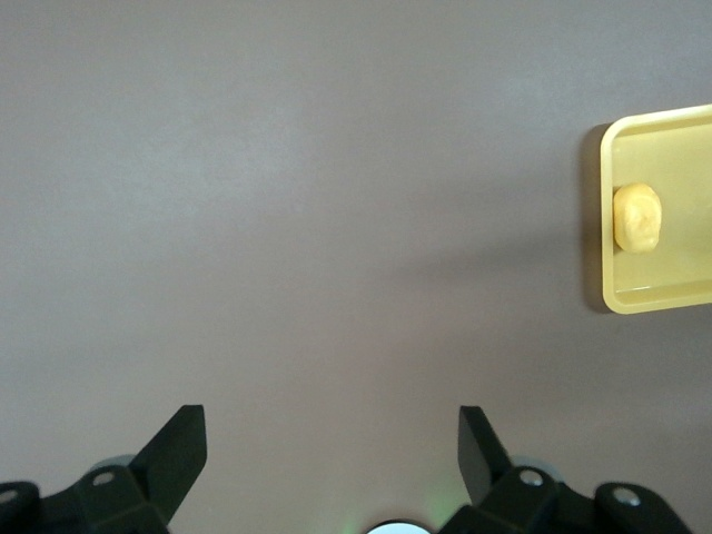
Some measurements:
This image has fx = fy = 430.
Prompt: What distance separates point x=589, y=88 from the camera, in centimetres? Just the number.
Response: 54.8

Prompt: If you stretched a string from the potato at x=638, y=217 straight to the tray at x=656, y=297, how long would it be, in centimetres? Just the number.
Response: 12.4

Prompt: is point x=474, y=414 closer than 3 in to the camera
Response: Nope.

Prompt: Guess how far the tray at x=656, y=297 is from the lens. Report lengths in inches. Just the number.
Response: 23.1

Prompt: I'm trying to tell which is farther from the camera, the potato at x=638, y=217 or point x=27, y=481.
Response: point x=27, y=481

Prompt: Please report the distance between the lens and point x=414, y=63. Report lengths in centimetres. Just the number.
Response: 54.7

